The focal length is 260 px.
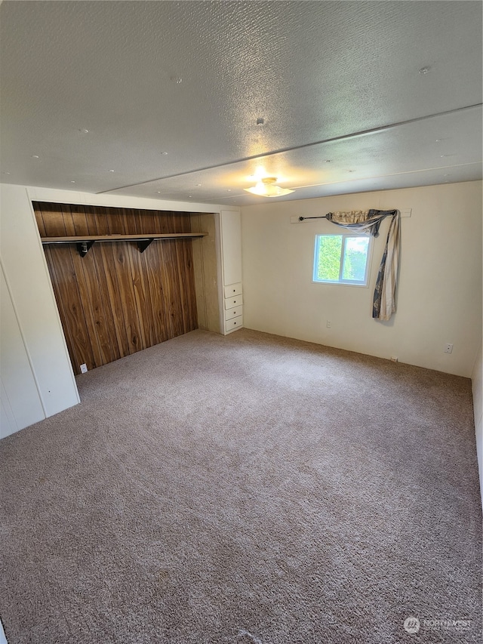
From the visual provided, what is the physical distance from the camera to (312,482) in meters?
2.01

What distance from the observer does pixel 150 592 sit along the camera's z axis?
55.0 inches

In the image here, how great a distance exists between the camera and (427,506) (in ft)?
5.90

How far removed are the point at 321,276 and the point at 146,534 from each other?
3824 mm

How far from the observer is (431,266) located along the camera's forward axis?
10.7 ft

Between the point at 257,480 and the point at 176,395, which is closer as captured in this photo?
the point at 257,480

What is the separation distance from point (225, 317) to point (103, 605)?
12.9 feet

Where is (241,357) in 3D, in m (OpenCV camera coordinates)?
(-0.01, 0.55, 4.07)

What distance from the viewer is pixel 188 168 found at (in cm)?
205

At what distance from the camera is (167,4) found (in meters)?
0.62

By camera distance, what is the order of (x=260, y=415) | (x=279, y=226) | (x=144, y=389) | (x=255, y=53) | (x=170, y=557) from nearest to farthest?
(x=255, y=53) → (x=170, y=557) → (x=260, y=415) → (x=144, y=389) → (x=279, y=226)

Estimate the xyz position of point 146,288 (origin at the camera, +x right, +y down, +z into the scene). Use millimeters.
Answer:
(-1573, -551, 4344)

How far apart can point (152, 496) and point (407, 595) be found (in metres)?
1.63

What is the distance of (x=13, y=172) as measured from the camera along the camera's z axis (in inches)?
77.0

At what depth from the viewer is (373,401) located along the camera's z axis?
294 centimetres

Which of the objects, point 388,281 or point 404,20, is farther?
point 388,281

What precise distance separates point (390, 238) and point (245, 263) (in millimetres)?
2434

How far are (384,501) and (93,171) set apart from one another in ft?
10.8

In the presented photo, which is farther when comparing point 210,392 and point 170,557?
point 210,392

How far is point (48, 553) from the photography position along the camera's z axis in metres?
1.59

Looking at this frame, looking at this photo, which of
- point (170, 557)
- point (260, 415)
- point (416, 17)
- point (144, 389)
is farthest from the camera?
point (144, 389)

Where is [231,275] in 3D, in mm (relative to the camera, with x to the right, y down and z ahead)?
(-189, -868, 4852)

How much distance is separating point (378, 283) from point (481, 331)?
1254mm
